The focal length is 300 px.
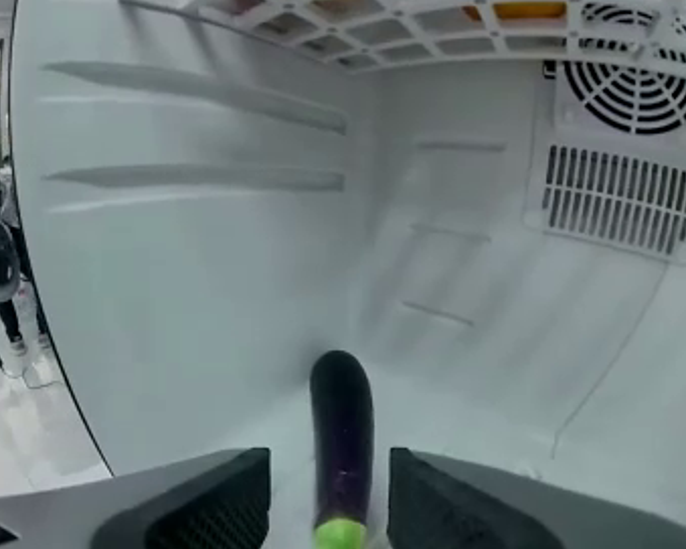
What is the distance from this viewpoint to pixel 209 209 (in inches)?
5.51

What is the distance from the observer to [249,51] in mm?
133

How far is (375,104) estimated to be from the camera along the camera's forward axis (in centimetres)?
21.1

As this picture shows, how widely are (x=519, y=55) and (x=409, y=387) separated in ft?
0.791

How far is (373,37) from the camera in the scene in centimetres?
14.4

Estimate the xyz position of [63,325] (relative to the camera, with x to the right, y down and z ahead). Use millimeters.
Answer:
(-112, 19, 95)

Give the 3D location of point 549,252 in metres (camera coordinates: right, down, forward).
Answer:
(0.126, -0.015, 0.168)

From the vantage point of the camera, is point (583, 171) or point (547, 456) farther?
point (547, 456)

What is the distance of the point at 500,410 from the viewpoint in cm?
20.0

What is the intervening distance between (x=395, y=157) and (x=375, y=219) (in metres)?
0.049

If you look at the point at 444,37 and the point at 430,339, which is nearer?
the point at 444,37

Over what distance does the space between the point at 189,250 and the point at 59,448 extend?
320 mm

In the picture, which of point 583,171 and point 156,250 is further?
point 583,171

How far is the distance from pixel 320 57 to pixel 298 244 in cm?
11.8

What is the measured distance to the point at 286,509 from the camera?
5.87 inches

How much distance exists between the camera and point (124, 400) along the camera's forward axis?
4.68 inches

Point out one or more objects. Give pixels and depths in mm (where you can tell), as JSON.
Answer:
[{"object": "fridge", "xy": [187, 248], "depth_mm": 134}, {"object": "eggplant", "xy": [343, 446]}, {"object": "round fan vent", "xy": [632, 84]}, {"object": "slotted grille", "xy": [614, 195]}]

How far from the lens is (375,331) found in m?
0.253
